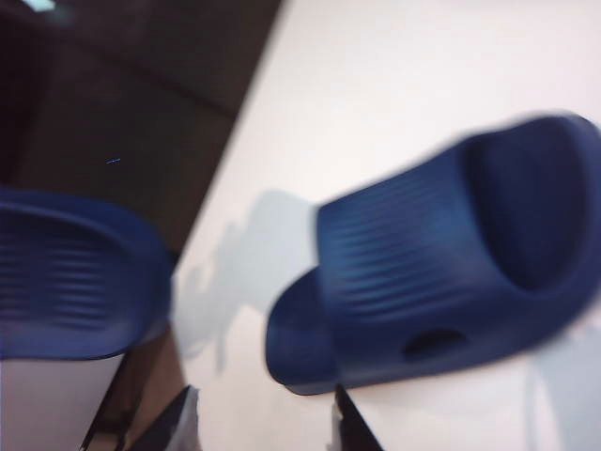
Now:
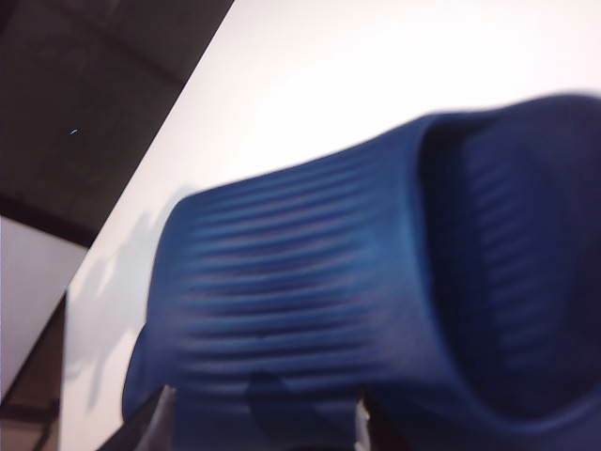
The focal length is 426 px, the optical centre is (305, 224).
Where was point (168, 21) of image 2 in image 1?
[191, 47]
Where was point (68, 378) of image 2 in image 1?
[187, 357]
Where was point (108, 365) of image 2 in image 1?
[229, 338]
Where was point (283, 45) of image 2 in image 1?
[336, 79]
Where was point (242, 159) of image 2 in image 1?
[318, 170]
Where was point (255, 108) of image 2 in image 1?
[321, 130]
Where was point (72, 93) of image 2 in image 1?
[112, 125]
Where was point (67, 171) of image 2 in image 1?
[114, 197]
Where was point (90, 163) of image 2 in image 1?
[134, 187]
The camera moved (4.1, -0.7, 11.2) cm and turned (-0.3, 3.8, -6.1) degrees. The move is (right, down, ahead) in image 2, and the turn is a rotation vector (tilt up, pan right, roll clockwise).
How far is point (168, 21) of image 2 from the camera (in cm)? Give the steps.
Same point in image 1: (191, 47)
Lens distortion: small
Without the rotation = (191, 47) rotated by (0.3, -3.8, 6.1) degrees = (180, 28)
Disparity in x = 180 - 168 = 12 px
Pixels from centre = 180 - 305 = -125 px
Depth = (focal length * move right - pixels from centre * move ahead) / disparity = (426 * 4.1 - (-125) * 11.2) / 12 = (1746.6 - (-1400)) / 12 = 3146.6 / 12 = 262.2 cm
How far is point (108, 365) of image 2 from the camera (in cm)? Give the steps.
Same point in image 1: (229, 338)
Lens distortion: small
Without the rotation = (229, 338) rotated by (0.3, -3.8, 6.1) degrees = (188, 327)
Disparity in x = 188 - 108 = 80 px
Pixels from centre = 188 - 305 = -117 px
Depth = (focal length * move right - pixels from centre * move ahead) / disparity = (426 * 4.1 - (-117) * 11.2) / 80 = (1746.6 - (-1310.4)) / 80 = 3057 / 80 = 38.2 cm
